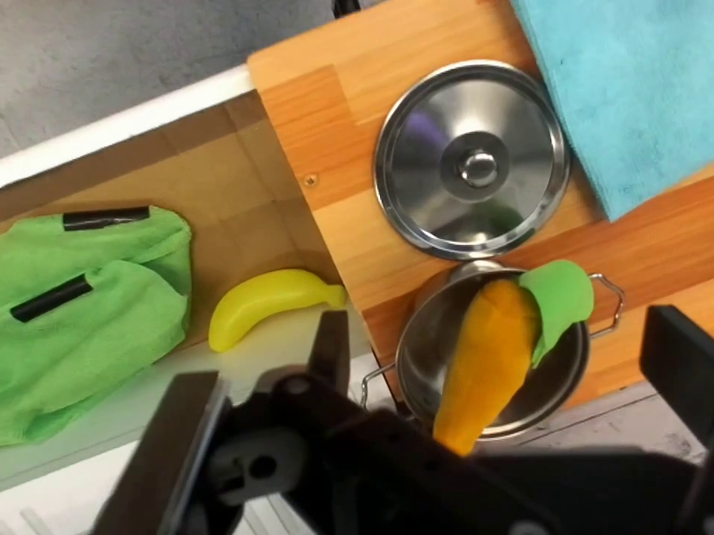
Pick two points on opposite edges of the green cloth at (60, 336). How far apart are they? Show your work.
Actual span ≈ 13.5 cm
Edge pixels: (51, 215), (67, 425)
Span in pixels = √((67 − 51)² + (425 − 215)²) = 211 px
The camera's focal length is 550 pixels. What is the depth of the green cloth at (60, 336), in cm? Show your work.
Distance = focal length × actual span ÷ span in pixels = 550 × 13.5 ÷ 211 = 35.2 cm
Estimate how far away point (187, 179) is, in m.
0.343
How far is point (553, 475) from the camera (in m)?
0.090
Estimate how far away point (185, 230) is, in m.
0.348
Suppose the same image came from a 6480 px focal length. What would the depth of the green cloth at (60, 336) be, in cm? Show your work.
Distance = focal length × actual span ÷ span in pixels = 6480 × 13.5 ÷ 211 = 414.6 cm
